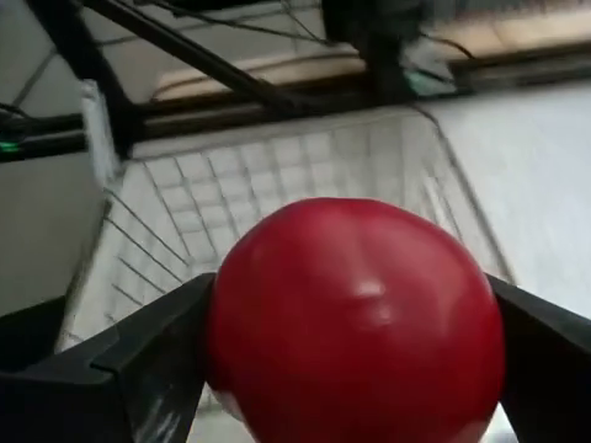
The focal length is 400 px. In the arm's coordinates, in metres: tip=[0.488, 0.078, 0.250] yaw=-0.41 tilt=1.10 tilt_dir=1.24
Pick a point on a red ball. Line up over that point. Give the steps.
Red ball: at (356, 321)
Going straight down, the gripper lands at: (340, 291)
Error right in the image ~ 0.003 m
Error up in the image ~ -0.019 m
Image right, in the arm's axes = (cos(yaw), sin(yaw)) = (cos(-0.41), sin(-0.41)) = (0.917, -0.399)
Image up, in the arm's axes = (-sin(yaw), cos(yaw)) = (0.399, 0.917)
Move = error right * image right + error up * image up = 0.003 * (0.917, -0.399) + (-0.019) * (0.399, 0.917) = (-0.005, -0.019) m
Goal = tip + move = (0.488, 0.078) + (-0.005, -0.019) = (0.483, 0.059) m
Distance to move = sqrt((-0.005)**2 + (-0.019)**2) = 0.01965 m
Lined up before moving (within 0.02 m)? 0.01965 < 0.02, so yes
